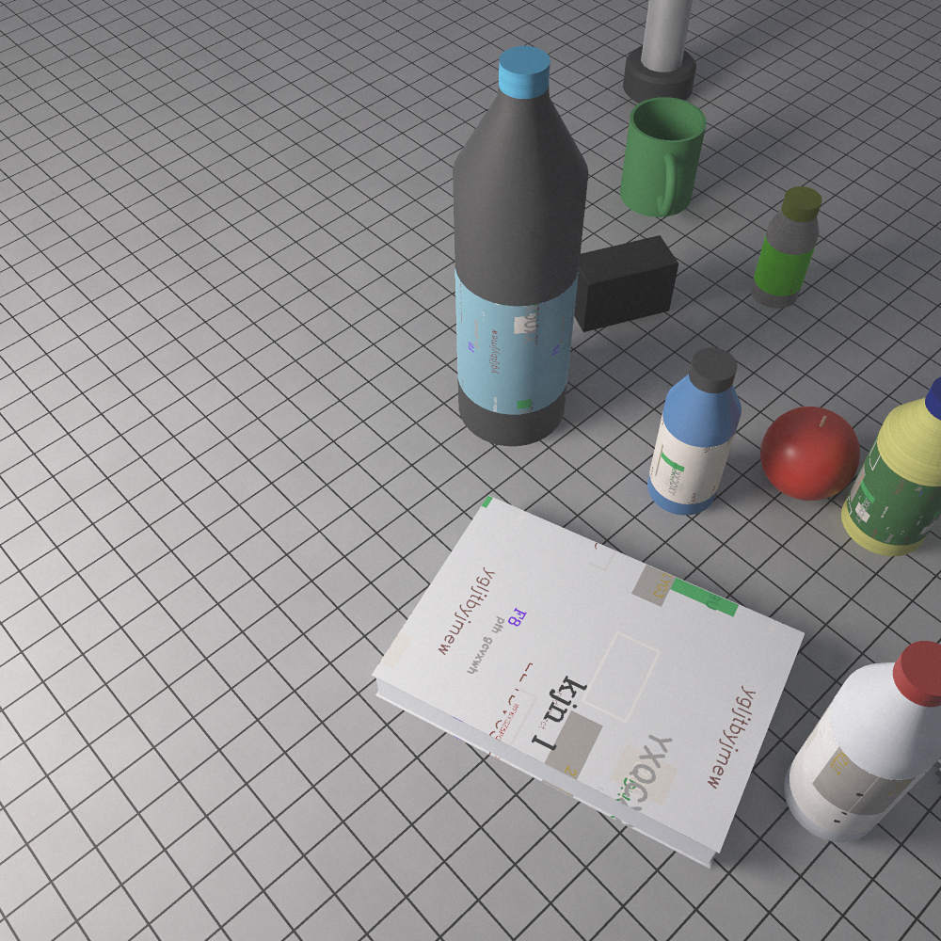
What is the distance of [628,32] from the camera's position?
1.188m

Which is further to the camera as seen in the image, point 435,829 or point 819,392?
point 819,392

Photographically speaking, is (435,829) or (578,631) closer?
(435,829)

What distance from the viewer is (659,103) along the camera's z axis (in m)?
0.968

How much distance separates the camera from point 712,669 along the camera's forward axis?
0.672 metres

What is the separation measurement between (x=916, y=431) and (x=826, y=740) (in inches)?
8.85

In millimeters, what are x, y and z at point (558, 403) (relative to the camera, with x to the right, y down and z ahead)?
(69, -53, 811)

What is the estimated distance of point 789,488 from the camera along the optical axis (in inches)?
30.05

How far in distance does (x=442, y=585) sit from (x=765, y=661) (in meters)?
0.221

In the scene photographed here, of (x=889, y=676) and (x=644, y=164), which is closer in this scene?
(x=889, y=676)

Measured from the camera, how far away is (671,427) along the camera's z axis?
720mm

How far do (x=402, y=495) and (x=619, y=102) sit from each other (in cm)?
56.0

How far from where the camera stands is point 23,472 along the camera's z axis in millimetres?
813

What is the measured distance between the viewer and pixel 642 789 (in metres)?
0.625

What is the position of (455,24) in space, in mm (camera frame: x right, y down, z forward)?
(-17, -520, 1200)

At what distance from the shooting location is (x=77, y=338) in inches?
35.47

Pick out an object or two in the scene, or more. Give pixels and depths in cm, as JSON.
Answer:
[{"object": "bottle", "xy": [869, 746], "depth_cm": 53.9}]

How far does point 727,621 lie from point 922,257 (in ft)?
1.538
